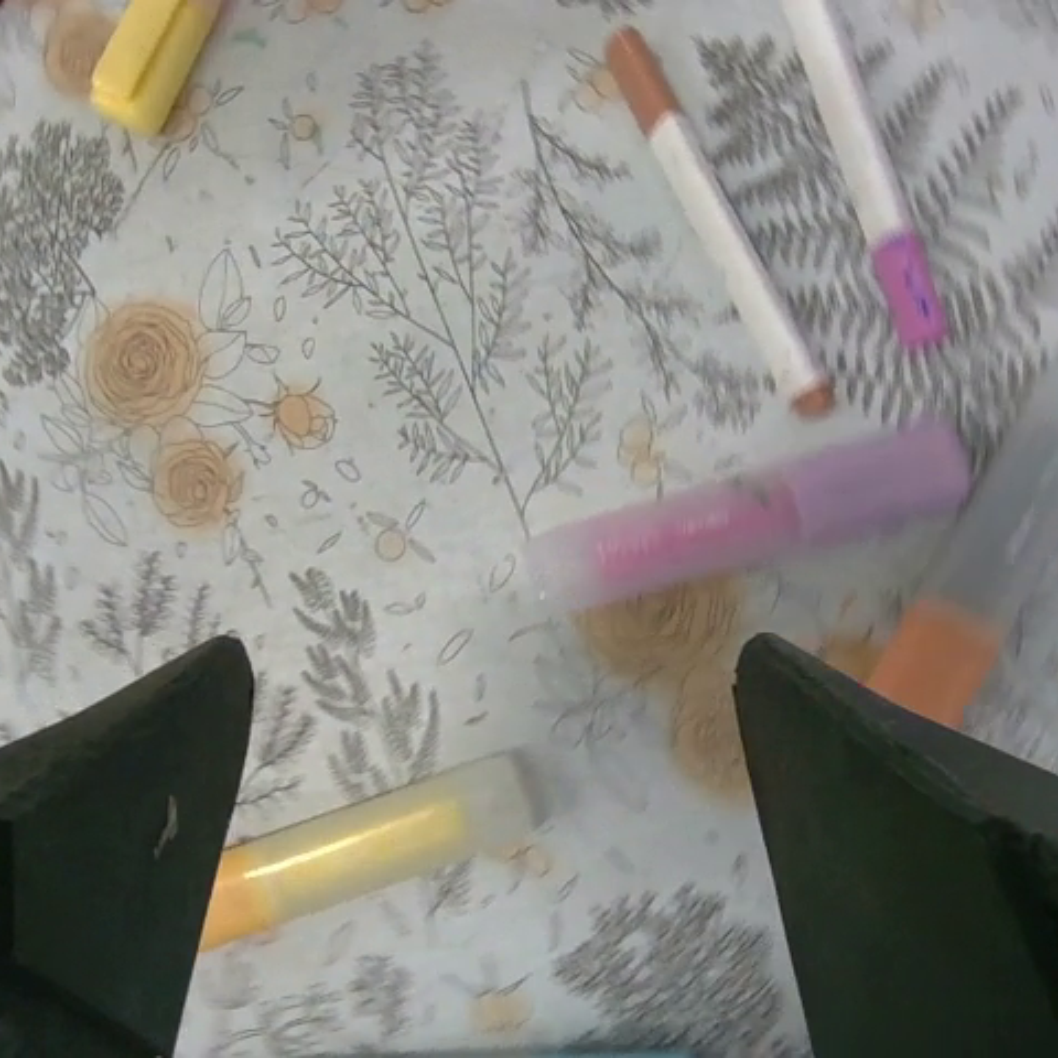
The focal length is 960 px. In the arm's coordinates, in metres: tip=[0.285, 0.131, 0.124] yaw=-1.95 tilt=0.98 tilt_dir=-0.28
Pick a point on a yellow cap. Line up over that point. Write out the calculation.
Yellow cap: at (139, 76)
Spot straight below the gripper: (565, 646)
Error right in the image ≈ -0.123 m
Error up in the image ≈ 0.171 m
Image right, in the arm's axes = (cos(yaw), sin(yaw)) = (cos(-1.95), sin(-1.95)) = (-0.370, -0.929)
Image up, in the arm's axes = (-sin(yaw), cos(yaw)) = (0.929, -0.370)
Move = error right * image right + error up * image up = -0.123 * (-0.370, -0.929) + 0.171 * (0.929, -0.370) = (0.204, 0.051) m
Target = tip + move = (0.285, 0.131) + (0.204, 0.051) = (0.489, 0.182) m
Length of the move = sqrt(0.204^2 + 0.051^2) = 0.210 m
Lined up before moving (within 0.02 m)? 0.210 >= 0.02, so no
